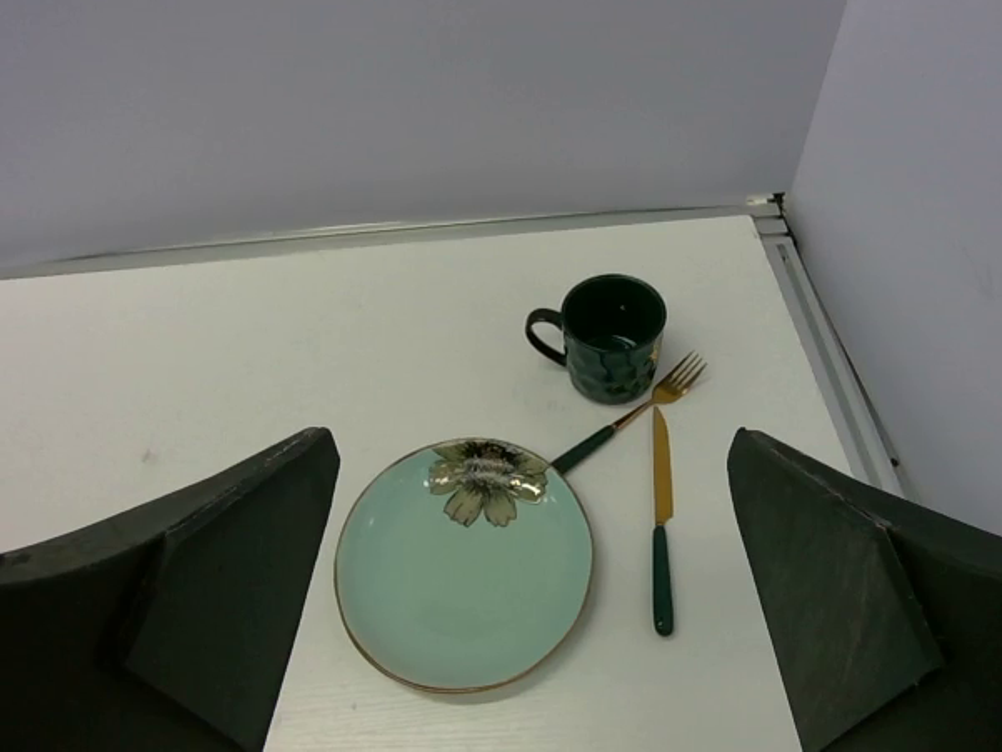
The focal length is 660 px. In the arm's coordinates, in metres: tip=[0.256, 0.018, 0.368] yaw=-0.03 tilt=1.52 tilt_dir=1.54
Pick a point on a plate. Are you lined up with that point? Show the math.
Plate: at (464, 561)
Spot straight below the gripper: (569, 719)
Offset right in the picture: about -0.077 m
Offset up in the picture: about 0.111 m
Picture right, in the arm's axes = (cos(yaw), sin(yaw)) = (cos(-0.03), sin(-0.03)) = (1.000, -0.030)
Picture up, in the arm's axes = (-sin(yaw), cos(yaw)) = (0.030, 1.000)
Move = offset right * picture right + offset up * picture up = -0.077 * (1.000, -0.030) + 0.111 * (0.030, 1.000) = (-0.074, 0.113) m
New position = tip + move = (0.256, 0.018) + (-0.074, 0.113) = (0.182, 0.131) m
Distance to move = sqrt((-0.074)^2 + 0.113^2) = 0.135 m
Lined up (within 0.02 m)? 0.135 >= 0.02, so no
